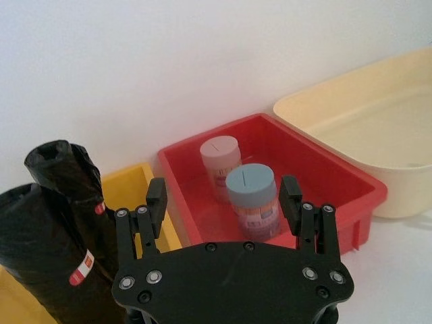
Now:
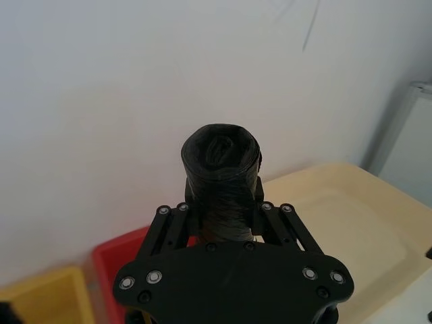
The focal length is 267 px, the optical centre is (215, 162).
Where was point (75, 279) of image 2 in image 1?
[143, 170]
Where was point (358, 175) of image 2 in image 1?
out of view
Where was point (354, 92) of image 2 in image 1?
out of view
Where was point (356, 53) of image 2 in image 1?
out of view
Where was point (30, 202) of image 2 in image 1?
[95, 97]
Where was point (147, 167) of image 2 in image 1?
[186, 65]
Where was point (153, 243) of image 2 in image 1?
on the gripper
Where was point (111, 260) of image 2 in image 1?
[173, 160]
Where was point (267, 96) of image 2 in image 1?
out of view
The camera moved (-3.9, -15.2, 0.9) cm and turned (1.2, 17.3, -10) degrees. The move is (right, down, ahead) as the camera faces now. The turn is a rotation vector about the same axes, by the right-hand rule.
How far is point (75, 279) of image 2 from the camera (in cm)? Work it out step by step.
In image 1: (143, 170)
Lens distortion: small
Corrected for the turn = (143, 170) rotated by (-1.2, -17.3, 10) degrees = (45, 155)
Disparity in y = 155 - 279 = -124 px
Pixels from centre = 155 - 162 = -7 px
Depth = (focal length * move down - pixels from centre * move ahead) / disparity = (267 * (-15.2) - (-7) * 0.9) / (-124) = (-4058.4 - (-6.3)) / (-124) = -4052.1 / (-124) = 32.7 cm
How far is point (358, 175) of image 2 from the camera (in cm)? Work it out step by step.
In image 1: out of view, so can't triangulate
Depth by eye: about 62.3 cm
